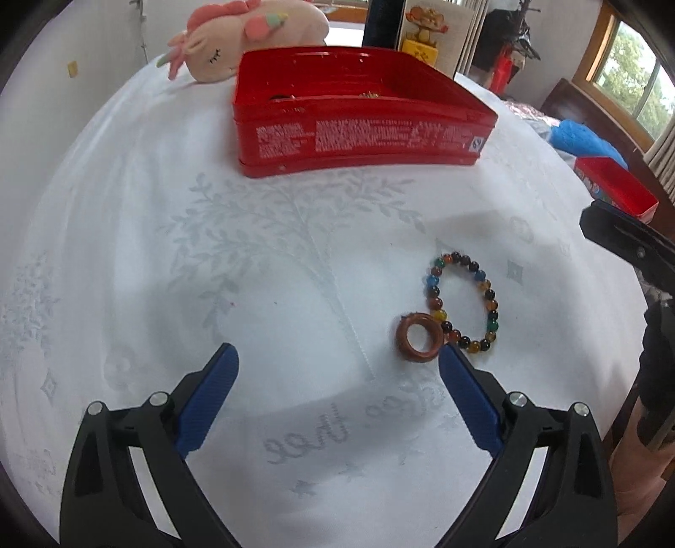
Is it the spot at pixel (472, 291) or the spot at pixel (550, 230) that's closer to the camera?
Of the spot at pixel (550, 230) and the spot at pixel (472, 291), the one nearer the lens is the spot at pixel (472, 291).

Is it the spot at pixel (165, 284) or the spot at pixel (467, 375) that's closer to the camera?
Of the spot at pixel (467, 375) and the spot at pixel (165, 284), the one nearer the lens is the spot at pixel (467, 375).

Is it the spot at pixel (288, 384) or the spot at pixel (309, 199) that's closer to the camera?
Of the spot at pixel (309, 199) and the spot at pixel (288, 384), the one nearer the lens is the spot at pixel (288, 384).

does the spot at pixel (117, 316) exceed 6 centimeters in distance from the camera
Yep.

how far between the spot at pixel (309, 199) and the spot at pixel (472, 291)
The Euclidean distance from the spot at pixel (309, 199) to the spot at pixel (472, 291) measures 13.6 centimeters.

